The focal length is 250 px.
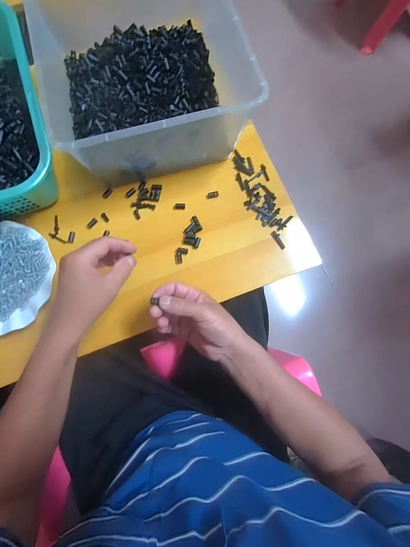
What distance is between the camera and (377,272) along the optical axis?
1109 millimetres

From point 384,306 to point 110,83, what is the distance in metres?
1.203

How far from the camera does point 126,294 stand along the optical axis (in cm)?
42.0

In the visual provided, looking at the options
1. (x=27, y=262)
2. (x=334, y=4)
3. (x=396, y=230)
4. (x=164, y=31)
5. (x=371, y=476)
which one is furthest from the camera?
(x=334, y=4)

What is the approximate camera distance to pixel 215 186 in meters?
0.469

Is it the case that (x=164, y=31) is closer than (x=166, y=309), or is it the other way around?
(x=166, y=309)

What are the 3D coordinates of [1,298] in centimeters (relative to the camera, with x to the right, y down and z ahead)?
(-33.0, 4.0, 39.2)

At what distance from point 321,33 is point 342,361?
5.391 feet

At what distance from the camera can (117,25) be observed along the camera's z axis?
0.451 meters

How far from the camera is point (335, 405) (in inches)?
50.99

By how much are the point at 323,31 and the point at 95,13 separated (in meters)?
1.412

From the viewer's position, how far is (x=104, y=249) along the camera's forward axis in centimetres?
31.2

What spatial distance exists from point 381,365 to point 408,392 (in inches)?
4.96

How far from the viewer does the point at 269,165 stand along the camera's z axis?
478 millimetres

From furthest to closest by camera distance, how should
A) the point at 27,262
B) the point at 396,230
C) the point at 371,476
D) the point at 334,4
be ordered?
the point at 334,4, the point at 396,230, the point at 27,262, the point at 371,476

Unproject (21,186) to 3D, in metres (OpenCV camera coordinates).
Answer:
(-0.267, -0.126, 0.356)

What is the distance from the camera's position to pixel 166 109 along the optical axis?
47.0cm

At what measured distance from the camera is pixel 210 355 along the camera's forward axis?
341 mm

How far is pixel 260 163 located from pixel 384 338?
40.04 inches

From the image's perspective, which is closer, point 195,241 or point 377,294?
point 195,241

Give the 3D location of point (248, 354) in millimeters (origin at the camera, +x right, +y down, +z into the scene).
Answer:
(56, 106, 335)

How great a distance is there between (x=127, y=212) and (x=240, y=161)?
0.749ft
